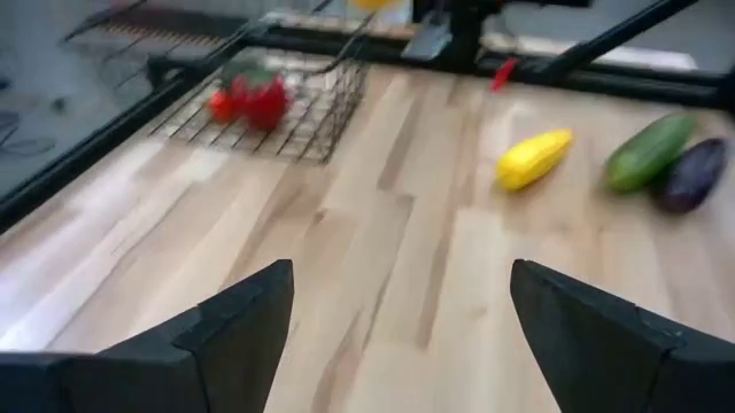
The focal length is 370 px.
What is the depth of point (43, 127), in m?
1.97
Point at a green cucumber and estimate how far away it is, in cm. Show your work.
Location: (639, 160)
Edges: (635, 135), (665, 167)
Span in the image = √((665 − 635)² + (167 − 135)²) = 44 px
Real span ≈ 4.4 cm
Depth = focal length × real span / span in the image = 370 × 4.4 / 44 = 37.0 cm
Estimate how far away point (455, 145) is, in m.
0.44
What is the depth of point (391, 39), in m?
0.62
